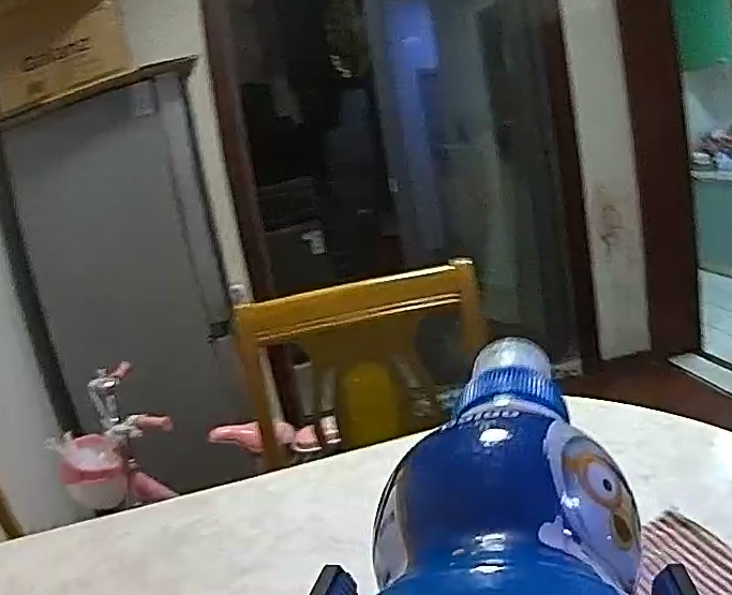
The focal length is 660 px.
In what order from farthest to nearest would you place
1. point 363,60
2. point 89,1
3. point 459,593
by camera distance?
point 363,60 > point 89,1 > point 459,593

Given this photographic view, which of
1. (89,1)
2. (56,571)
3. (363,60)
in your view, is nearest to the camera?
(56,571)

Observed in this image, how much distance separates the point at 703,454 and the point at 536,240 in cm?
244.5

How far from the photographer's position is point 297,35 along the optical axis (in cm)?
268.5

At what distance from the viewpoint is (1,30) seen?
1655 mm

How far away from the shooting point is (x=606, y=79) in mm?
2804

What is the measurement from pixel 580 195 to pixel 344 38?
4.176 ft

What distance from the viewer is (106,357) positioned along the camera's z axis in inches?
75.73

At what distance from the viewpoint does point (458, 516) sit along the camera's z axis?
0.11 m

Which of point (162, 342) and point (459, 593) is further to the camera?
point (162, 342)

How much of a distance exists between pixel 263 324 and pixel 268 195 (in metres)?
1.80

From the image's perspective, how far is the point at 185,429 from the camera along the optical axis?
6.484 feet

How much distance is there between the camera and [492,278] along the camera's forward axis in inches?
120.70

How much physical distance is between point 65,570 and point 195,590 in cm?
22.1

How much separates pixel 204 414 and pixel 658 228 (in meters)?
2.21

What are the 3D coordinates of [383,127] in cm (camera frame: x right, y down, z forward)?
(5.4, -73.9, 281.0)

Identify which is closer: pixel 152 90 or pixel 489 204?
pixel 152 90

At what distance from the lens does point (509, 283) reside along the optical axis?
3084mm

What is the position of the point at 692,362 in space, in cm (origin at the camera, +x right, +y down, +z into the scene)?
(156.6, 28.6, 290.1)

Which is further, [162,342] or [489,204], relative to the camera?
[489,204]

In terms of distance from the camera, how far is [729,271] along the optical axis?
315.5 centimetres

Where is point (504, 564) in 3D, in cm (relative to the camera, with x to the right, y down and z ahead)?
(2.1, 4.2, 9.7)

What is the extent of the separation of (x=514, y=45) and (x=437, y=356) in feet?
7.11
